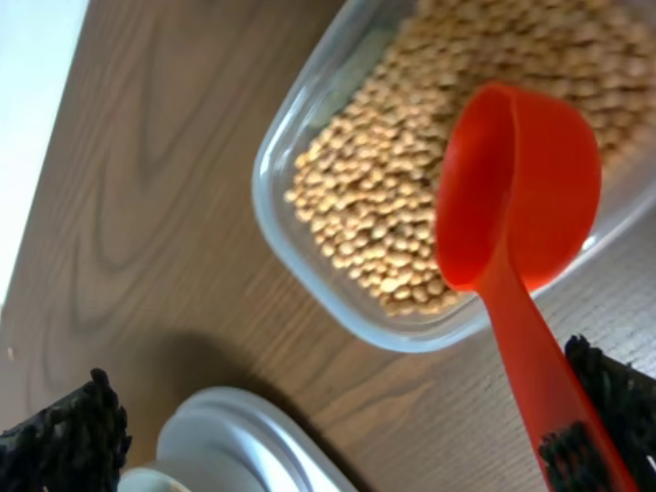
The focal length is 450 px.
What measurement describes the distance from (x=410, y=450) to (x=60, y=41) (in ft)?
1.232

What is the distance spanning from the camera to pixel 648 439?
0.216ft

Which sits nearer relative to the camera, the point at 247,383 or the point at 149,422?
the point at 247,383

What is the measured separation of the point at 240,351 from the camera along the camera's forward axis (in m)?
0.330

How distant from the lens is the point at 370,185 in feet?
0.628

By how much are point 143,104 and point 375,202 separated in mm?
214

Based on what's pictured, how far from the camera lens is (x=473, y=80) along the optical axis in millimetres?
169

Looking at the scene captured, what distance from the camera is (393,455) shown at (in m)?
0.288

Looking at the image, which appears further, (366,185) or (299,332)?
(299,332)

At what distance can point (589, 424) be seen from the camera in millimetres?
74

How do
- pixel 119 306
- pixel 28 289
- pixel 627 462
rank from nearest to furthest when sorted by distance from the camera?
pixel 627 462, pixel 119 306, pixel 28 289

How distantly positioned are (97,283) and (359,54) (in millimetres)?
329

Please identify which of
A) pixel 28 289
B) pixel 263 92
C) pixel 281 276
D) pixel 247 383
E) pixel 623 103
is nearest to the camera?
pixel 623 103

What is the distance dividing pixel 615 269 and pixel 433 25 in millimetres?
136

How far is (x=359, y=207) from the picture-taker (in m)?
0.194

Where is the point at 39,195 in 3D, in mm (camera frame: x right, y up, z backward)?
(-266, 47, -404)

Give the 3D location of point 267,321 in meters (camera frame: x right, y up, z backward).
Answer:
(-0.042, -0.052, -0.310)

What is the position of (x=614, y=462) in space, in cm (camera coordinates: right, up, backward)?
(4.3, -3.3, -6.7)

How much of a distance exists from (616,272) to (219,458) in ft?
0.840

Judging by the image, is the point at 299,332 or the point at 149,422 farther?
the point at 149,422

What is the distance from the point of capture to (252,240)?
29.9cm

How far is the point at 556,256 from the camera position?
0.405 ft
